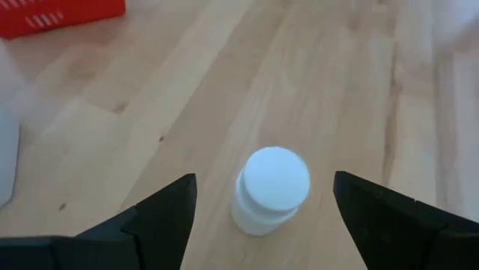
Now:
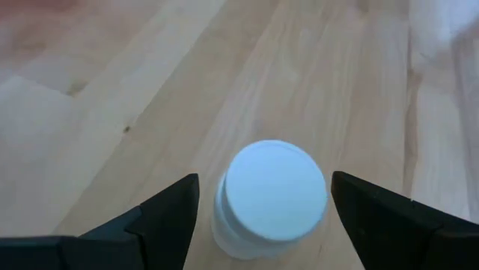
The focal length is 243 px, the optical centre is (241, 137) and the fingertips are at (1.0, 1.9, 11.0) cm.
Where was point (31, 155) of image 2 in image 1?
[90, 161]
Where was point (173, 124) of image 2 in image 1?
[197, 135]
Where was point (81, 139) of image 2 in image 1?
[127, 147]
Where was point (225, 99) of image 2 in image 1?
[237, 113]
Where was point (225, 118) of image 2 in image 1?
[237, 128]
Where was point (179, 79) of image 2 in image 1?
[200, 96]
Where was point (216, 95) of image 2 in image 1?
[230, 110]
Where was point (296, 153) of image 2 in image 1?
[287, 156]
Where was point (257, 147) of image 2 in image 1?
[262, 152]
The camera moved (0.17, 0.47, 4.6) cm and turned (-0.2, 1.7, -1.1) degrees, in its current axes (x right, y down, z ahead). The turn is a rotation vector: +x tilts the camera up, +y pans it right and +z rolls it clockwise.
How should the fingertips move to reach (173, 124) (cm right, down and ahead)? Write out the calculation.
In image 1: (197, 135)
Lens distortion: small
Corrected for the turn = (197, 135) rotated by (0.2, -1.7, 1.1) degrees = (190, 133)
Parallax in x = 190 - 173 = 17 px
Pixels from centre = 190 - 241 = -51 px
Depth = (focal length * move right - pixels from centre * move ahead) / parallax = (243 * 0.17 - (-51) * 4.6) / 17 = (41.31 - (-234.6)) / 17 = 275.91 / 17 = 16.2 cm
Right of the camera = (x - centre x) * depth / focal length = (173 - 241) * 16.2 / 243 = -4.5 cm
Down from the camera = (y - centre y) * depth / focal length = (124 - 137) * 16.2 / 243 = -0.9 cm
From the fingertips = (right, down, depth) - fingertips = (-4.5, -0.9, 16.2) - (1.0, 1.9, 11.0) = (-5.5, -2.8, 5.2) cm
Between the fingers? no
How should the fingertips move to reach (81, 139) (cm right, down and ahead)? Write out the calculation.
In image 1: (127, 147)
Lens distortion: small
Corrected for the turn = (127, 147) rotated by (0.2, -1.7, 1.1) degrees = (118, 144)
Parallax in x = 118 - 81 = 37 px
Pixels from centre = 118 - 241 = -123 px
Depth = (focal length * move right - pixels from centre * move ahead) / parallax = (243 * 0.17 - (-123) * 4.6) / 37 = (41.31 - (-565.8)) / 37 = 607.11 / 37 = 16.4 cm
Right of the camera = (x - centre x) * depth / focal length = (81 - 241) * 16.4 / 243 = -10.8 cm
Down from the camera = (y - centre y) * depth / focal length = (139 - 137) * 16.4 / 243 = 0.1 cm
From the fingertips = (right, down, depth) - fingertips = (-10.8, 0.1, 16.4) - (1.0, 1.9, 11.0) = (-11.8, -1.8, 5.4) cm
Between the fingers? no
